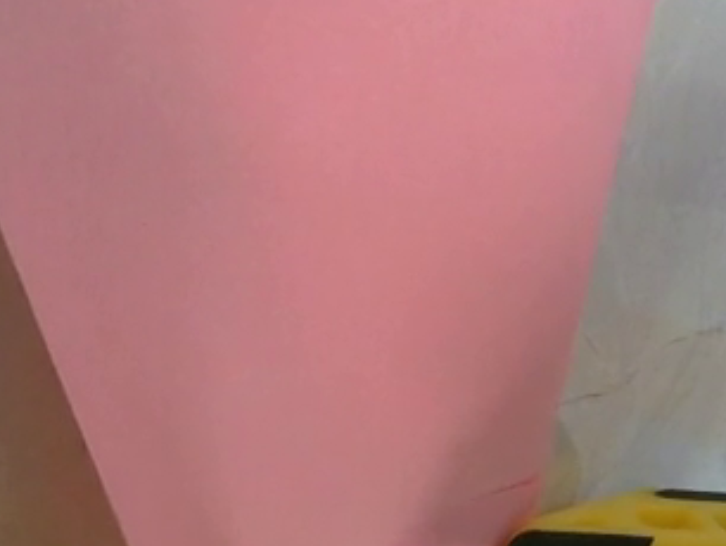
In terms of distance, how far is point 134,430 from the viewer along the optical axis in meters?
0.086

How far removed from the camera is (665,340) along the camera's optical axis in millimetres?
175

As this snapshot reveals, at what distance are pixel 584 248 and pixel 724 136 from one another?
43mm

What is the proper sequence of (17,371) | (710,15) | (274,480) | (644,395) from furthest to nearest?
(644,395)
(710,15)
(274,480)
(17,371)

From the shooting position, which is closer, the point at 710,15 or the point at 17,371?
the point at 17,371

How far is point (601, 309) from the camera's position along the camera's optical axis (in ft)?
0.502

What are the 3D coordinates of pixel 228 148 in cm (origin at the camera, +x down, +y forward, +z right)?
(-1.1, 8.8, -1.3)

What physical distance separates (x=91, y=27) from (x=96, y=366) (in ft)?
0.094

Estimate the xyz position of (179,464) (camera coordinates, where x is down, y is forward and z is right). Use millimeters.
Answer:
(19, 91, -19)

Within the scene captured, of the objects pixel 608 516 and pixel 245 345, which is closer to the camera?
pixel 245 345

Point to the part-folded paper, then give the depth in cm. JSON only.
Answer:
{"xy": [297, 293], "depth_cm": 9.9}

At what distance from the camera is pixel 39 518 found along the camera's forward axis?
0.267ft

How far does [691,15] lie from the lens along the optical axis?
5.82 inches

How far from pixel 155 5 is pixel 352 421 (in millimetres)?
54

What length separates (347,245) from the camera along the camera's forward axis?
0.341 feet

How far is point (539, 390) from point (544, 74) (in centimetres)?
4.8

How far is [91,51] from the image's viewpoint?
0.075 meters

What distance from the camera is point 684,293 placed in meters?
0.175
